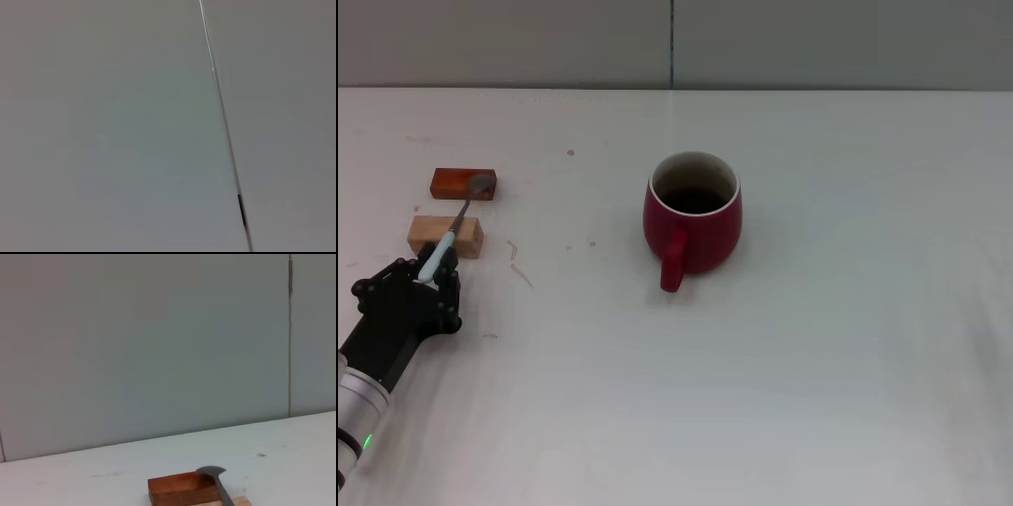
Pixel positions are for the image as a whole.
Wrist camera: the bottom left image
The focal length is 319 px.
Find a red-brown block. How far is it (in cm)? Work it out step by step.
Position in the image: (183, 489)
Endpoints: (150, 495), (215, 484)
Size in pixels = √((215 − 150)² + (495 − 484)²) = 66 px
Physical size ≈ 5.9 cm
Depth = focal length × physical size ÷ size in pixels = 319 × 5.9 ÷ 66 = 28.5 cm
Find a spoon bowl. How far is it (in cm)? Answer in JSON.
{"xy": [212, 470], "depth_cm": 32.2}
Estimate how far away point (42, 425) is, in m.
0.410
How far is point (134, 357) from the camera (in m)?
0.414
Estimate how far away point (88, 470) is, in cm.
36.3
